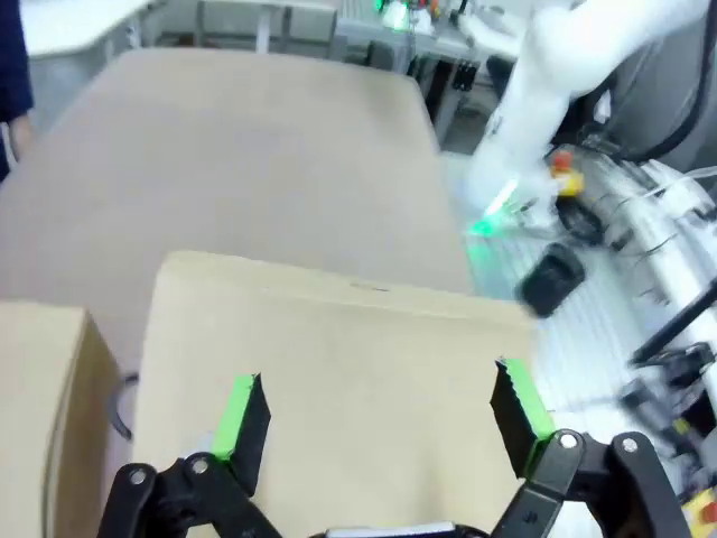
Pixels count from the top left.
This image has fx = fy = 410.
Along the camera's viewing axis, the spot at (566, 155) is 77.2 cm out.
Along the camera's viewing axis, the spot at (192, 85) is 57.1 cm out.
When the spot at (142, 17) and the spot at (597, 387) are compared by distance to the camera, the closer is the spot at (597, 387).
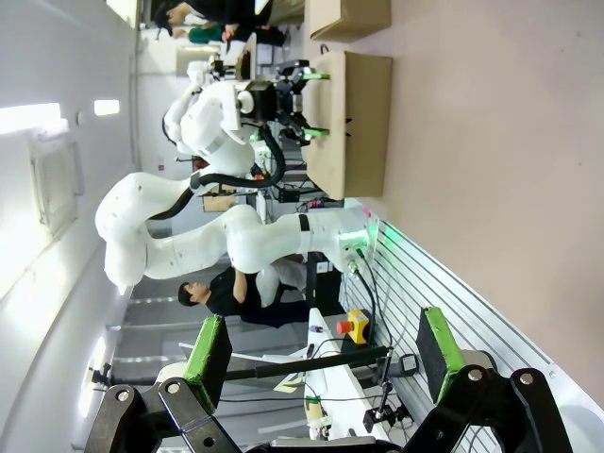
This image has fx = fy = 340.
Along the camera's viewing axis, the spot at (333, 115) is 54.7 cm out.
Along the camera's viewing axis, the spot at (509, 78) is 28.4 cm out.
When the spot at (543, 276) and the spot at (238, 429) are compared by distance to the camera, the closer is the spot at (543, 276).
